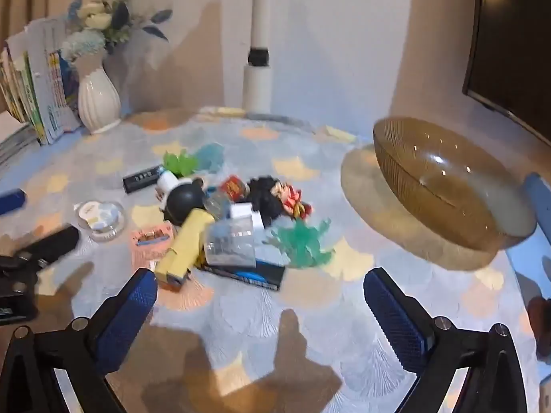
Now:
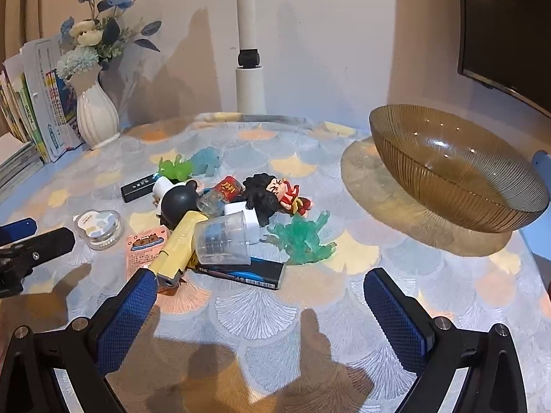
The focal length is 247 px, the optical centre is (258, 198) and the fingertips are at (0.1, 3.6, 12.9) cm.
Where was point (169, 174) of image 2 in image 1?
[174, 168]
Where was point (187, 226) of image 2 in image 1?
[195, 225]
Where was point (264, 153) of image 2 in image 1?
[267, 153]
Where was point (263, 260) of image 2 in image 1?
[266, 262]
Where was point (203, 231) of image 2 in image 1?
[212, 232]
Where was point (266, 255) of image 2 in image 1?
[268, 257]
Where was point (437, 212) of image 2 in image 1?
[429, 226]
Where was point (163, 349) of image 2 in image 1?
[168, 344]
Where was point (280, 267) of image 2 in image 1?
[282, 270]
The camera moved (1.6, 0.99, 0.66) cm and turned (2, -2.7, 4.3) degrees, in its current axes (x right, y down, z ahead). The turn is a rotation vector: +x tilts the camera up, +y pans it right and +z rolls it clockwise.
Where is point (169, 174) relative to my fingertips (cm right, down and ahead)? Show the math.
In image 1: (174, 168)
Lens distortion: small
Corrected for the turn = (174, 168) rotated by (-2, 2.7, -4.3) degrees = (185, 183)
Shift in x = 185 - 169 = 16 px
Pixels from centre = 185 - 258 = -73 px
Depth = (focal length × move right - pixels from centre × move ahead) / shift = (247 × 1.6 - (-73) × 0.66) / 16 = (395.2 - (-48.18)) / 16 = 443.38 / 16 = 27.7 cm
Right of the camera ≈ -10.5 cm
Down from the camera ≈ -2.9 cm
Offset = (right, down, depth) - fingertips = (-10.5, -2.9, 27.7) - (0.1, 3.6, 12.9) = (-10.6, -6.5, 14.8) cm
Between the fingers? no
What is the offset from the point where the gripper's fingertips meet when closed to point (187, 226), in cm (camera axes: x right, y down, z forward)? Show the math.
In image 1: (195, 225)
Lens distortion: small
Corrected for the turn = (195, 225) rotated by (-2, 2.7, -4.3) degrees = (209, 238)
Shift in x = 209 - 187 = 22 px
Pixels from centre = 209 - 258 = -49 px
Depth = (focal length × move right - pixels from centre × move ahead) / shift = (247 × 1.6 - (-49) × 0.66) / 22 = (395.2 - (-32.34)) / 22 = 427.54 / 22 = 19.4 cm
Right of the camera = (x - centre x) × depth / focal length = (187 - 258) × 19.4 / 247 = -5.6 cm
Down from the camera = (y - centre y) × depth / focal length = (226 - 198) × 19.4 / 247 = 2.2 cm
Offset = (right, down, depth) - fingertips = (-5.6, 2.2, 19.4) - (0.1, 3.6, 12.9) = (-5.7, -1.4, 6.5) cm
Between the fingers? no
